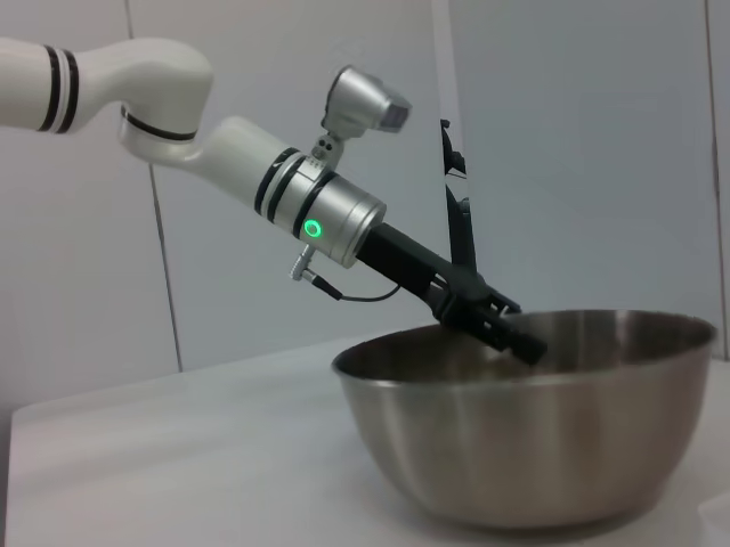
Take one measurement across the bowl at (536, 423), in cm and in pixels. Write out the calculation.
Actual span ≈ 19.2 cm
Edge pixels: (361, 436), (702, 404)
Apparent span = √((702 − 361)² + (436 − 404)²) = 342 px
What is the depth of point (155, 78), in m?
0.495
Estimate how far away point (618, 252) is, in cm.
76.3
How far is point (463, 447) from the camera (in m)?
0.367
